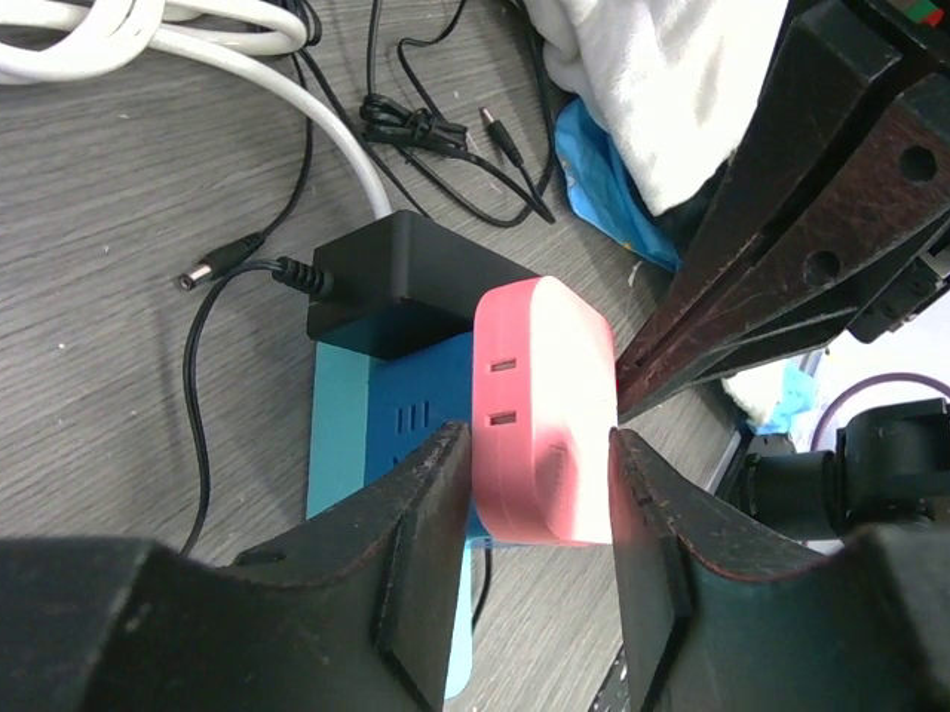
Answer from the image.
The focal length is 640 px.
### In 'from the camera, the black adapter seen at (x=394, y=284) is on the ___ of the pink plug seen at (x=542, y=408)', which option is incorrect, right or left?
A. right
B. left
A

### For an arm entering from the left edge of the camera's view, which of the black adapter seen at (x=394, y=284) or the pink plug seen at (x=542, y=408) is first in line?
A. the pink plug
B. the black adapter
B

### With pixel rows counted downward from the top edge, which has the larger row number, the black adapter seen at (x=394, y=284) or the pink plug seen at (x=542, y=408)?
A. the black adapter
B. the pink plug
B

